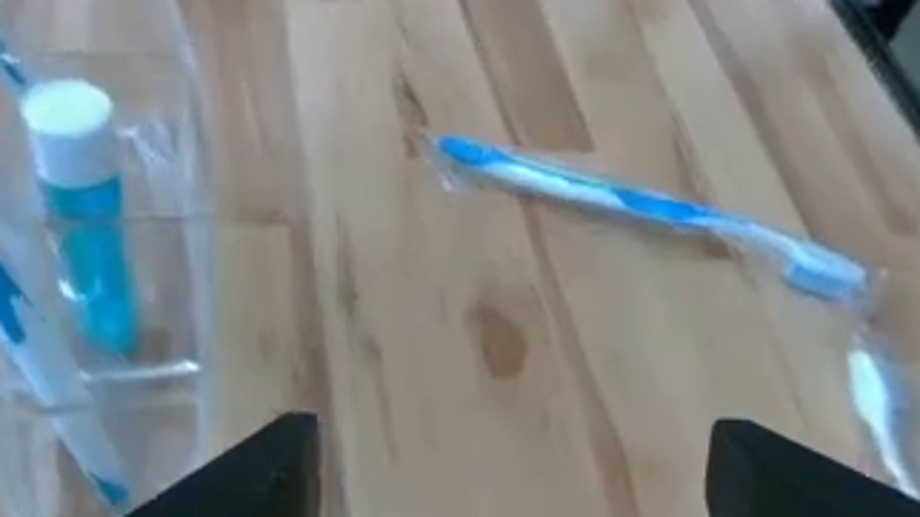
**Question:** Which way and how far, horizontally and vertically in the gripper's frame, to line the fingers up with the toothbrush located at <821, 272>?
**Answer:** 14.8 centimeters to the right; 5.9 centimeters down

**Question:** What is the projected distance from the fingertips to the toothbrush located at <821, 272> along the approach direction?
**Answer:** 26.9 centimeters

